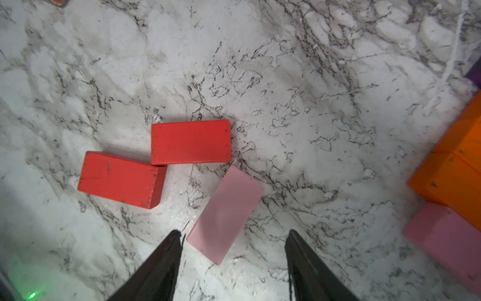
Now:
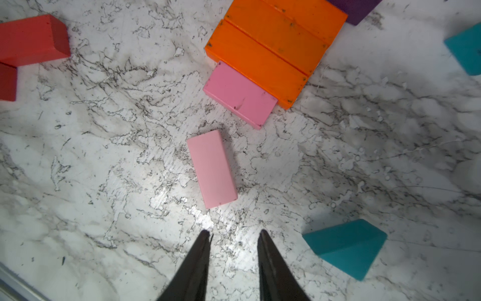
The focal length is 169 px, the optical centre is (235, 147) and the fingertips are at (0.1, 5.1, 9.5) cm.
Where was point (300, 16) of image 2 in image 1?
out of view
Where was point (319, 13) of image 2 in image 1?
out of view
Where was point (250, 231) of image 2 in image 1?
out of view
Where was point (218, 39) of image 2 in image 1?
[447, 179]
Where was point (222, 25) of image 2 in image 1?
[453, 162]
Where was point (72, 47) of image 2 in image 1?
[234, 149]
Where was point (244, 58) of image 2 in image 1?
out of view
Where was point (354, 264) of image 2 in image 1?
out of view
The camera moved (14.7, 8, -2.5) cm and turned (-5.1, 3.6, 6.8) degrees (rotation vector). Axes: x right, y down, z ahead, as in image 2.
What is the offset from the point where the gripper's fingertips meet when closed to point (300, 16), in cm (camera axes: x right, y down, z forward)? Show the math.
In image 1: out of view, so can't triangulate
Depth by eye ≈ 14.5 cm
Right of the camera ≈ 5.6 cm
Down from the camera ≈ -10.5 cm
Offset = (right, down, depth) − fingertips = (5.6, -10.5, 14.5) − (0.1, 5.1, 9.5) = (5.5, -15.6, 5.0) cm
Would the fingertips close on that exact spot? no
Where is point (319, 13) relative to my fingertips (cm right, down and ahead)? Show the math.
In image 1: out of view, so can't triangulate
Depth by eye ≈ 14.4 cm
Right of the camera ≈ 7.2 cm
Down from the camera ≈ -10.6 cm
Offset = (right, down, depth) − fingertips = (7.2, -10.6, 14.4) − (0.1, 5.1, 9.5) = (7.1, -15.7, 4.9) cm
Would the fingertips close on that exact spot? no
